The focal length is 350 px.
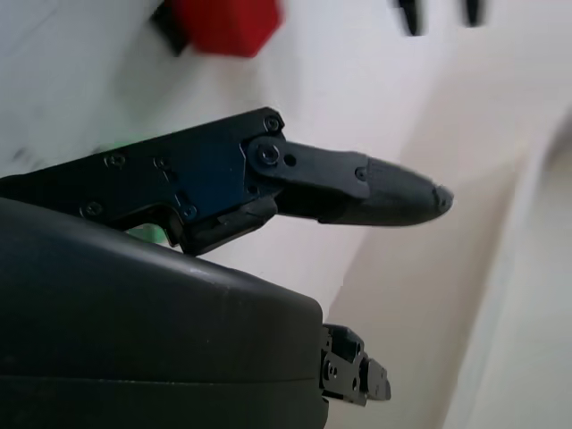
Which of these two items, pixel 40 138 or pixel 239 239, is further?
pixel 239 239

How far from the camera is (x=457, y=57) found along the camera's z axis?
989 millimetres

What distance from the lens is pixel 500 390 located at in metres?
0.660

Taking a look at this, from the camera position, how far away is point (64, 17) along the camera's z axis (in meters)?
0.170

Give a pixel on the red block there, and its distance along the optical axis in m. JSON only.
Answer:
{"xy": [224, 26], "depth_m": 0.197}

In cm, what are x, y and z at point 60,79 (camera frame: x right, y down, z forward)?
(-11.8, -6.8, 17.6)

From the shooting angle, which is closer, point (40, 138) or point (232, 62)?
point (40, 138)

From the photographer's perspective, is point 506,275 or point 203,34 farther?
point 506,275

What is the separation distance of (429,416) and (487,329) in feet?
0.642

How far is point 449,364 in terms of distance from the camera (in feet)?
2.221

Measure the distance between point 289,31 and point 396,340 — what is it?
0.608 metres

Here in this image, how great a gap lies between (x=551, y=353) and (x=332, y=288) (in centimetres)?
43.6

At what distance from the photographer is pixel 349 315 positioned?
73.4 centimetres

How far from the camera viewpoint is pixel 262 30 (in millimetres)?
221

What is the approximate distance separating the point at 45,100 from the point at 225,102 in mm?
134

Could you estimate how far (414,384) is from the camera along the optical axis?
0.671 m

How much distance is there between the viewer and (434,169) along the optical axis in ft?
2.811

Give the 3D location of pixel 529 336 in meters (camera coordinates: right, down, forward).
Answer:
(0.466, 0.239, 0.687)
